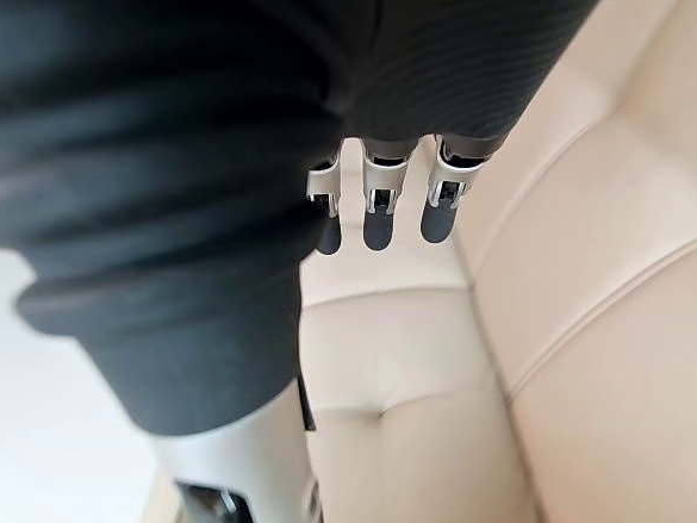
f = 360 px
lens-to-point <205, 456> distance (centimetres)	6.4
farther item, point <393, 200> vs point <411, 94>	point <393, 200>
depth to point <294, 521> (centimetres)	7.8
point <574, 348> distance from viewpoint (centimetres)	36.9
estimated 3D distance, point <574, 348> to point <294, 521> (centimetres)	38.2
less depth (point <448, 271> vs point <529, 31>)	point <529, 31>
